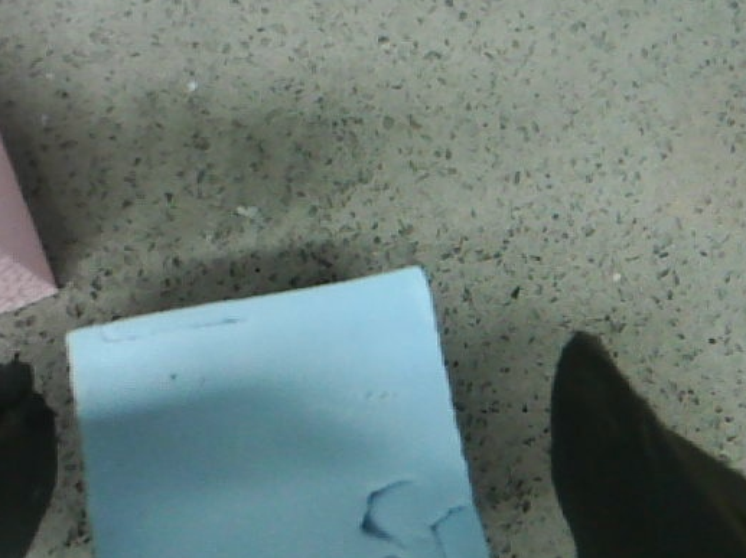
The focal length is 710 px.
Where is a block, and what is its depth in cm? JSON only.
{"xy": [280, 486], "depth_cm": 11.4}
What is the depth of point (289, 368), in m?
0.118
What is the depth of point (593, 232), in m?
0.193
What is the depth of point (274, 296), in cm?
12.0
